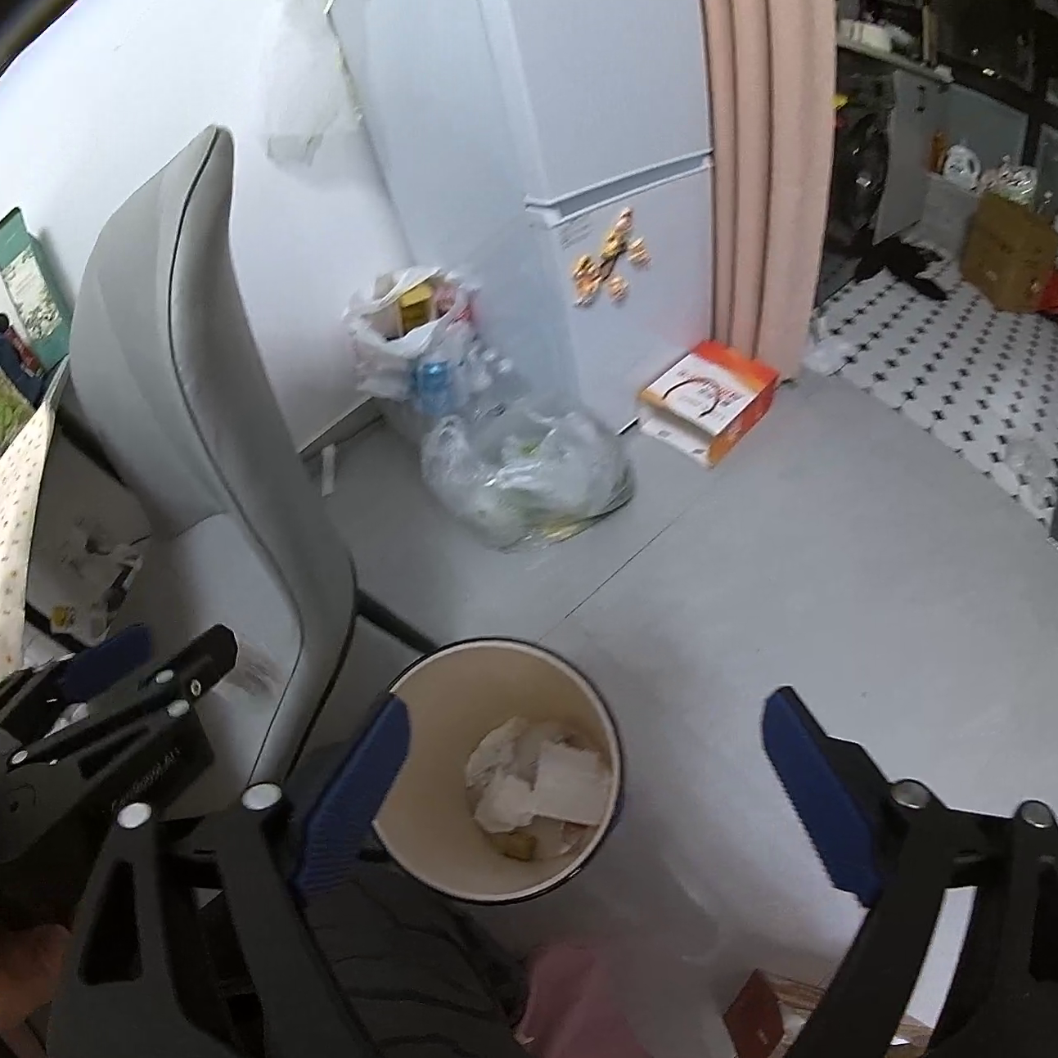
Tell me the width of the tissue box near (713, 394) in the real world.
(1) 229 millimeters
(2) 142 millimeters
1
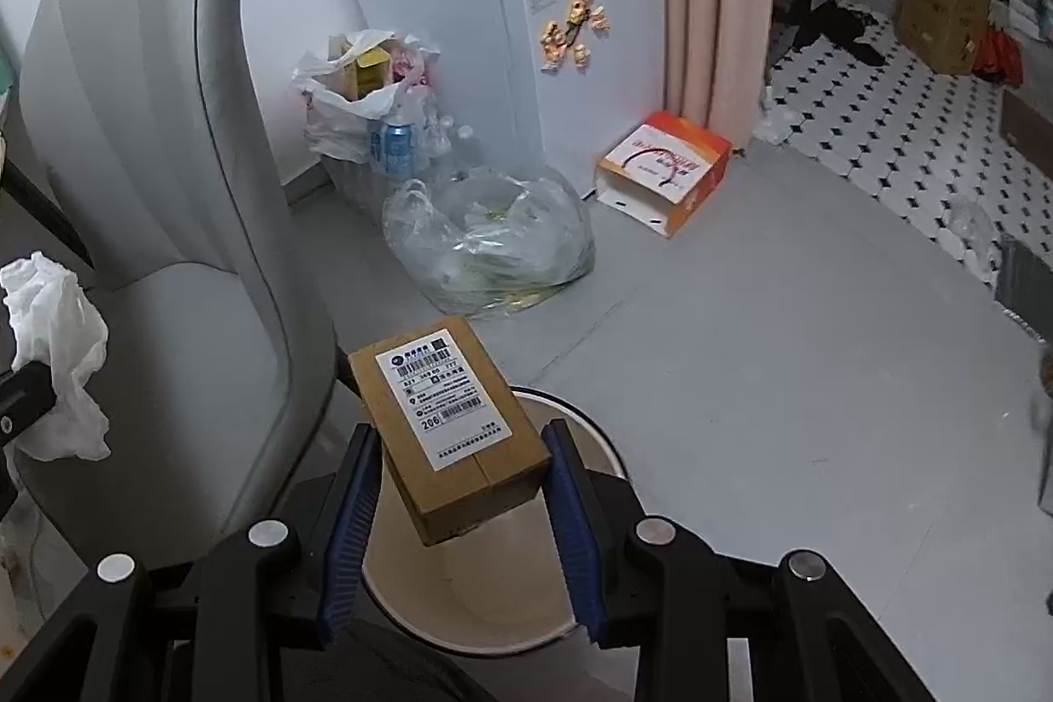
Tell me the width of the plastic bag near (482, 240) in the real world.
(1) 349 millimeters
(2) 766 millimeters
1
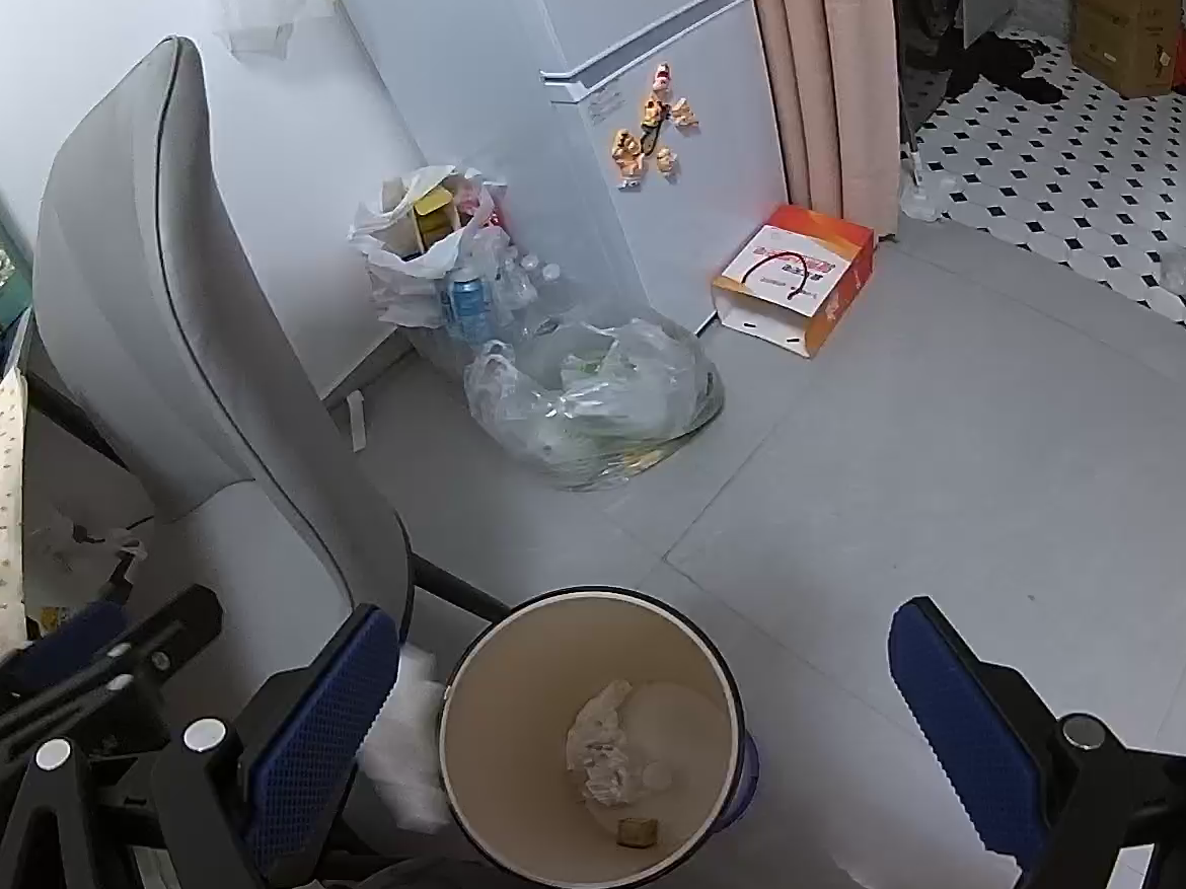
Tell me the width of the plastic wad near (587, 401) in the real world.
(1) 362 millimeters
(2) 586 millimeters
1
